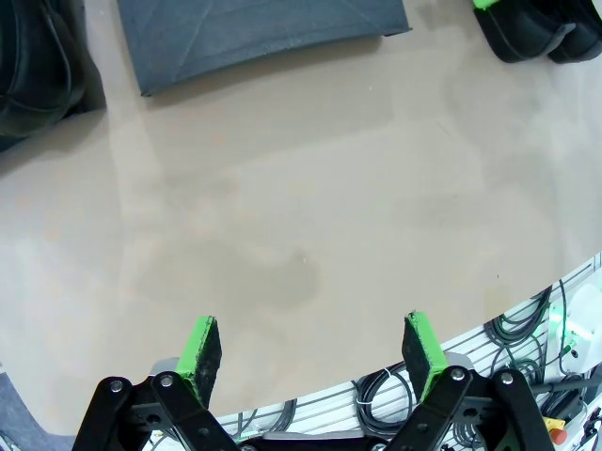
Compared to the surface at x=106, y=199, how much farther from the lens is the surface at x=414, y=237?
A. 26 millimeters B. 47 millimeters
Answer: B.
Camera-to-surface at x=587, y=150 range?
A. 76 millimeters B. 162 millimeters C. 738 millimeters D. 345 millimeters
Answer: D.
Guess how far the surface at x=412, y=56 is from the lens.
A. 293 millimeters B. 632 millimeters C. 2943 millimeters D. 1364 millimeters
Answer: A.
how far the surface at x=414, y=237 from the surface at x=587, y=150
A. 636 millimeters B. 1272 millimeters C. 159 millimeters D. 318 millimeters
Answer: D.
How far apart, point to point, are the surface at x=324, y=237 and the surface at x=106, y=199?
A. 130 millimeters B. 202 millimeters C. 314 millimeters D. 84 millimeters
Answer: B.
